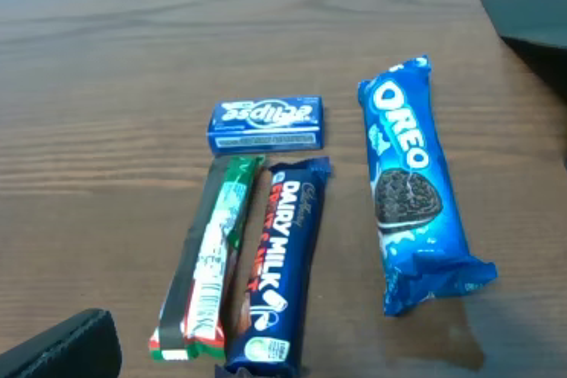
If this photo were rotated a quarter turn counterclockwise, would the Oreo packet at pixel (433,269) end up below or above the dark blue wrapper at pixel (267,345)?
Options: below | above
above

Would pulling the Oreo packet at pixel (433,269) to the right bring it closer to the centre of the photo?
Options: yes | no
no

